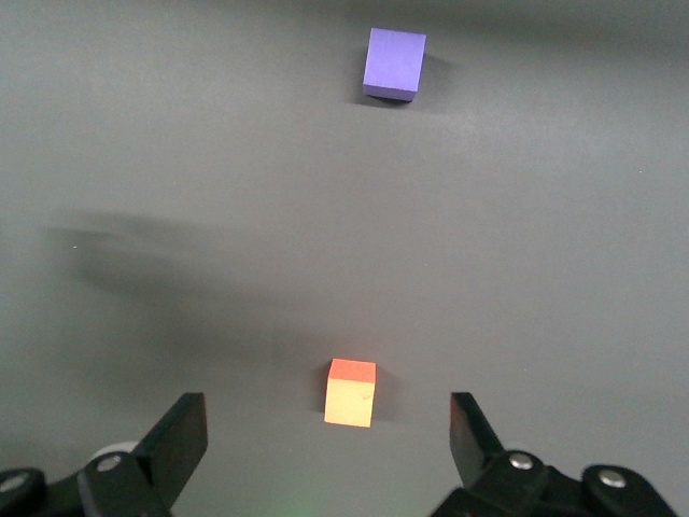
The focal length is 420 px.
Input: How big is the depth gap between the spot at pixel x=220, y=461 and the spot at pixel x=249, y=127? Reply in plain English.
Output: 9.1 centimeters, approximately.
Input: How big is the depth gap between the spot at pixel x=4, y=130 and the spot at pixel x=638, y=31? Reply in plain English.
Output: 7.4 centimeters, approximately.
Input: what's the real distance the spot at pixel x=249, y=127 to the spot at pixel x=220, y=461
Reply in plain English.
Output: That's roughly 48.9 centimeters.
Input: what is distance of the spot at pixel x=482, y=373 to the camera
Reply in plain English.
Output: Its depth is about 57.2 centimeters.
Input: What's the distance to the spot at pixel x=518, y=257 from the camera position? Reply in plain English.
Output: Around 54.1 centimeters.
Input: Distance of the spot at pixel x=397, y=129 from the lens? Reply in plain English.
Output: Maybe 52.3 centimeters.
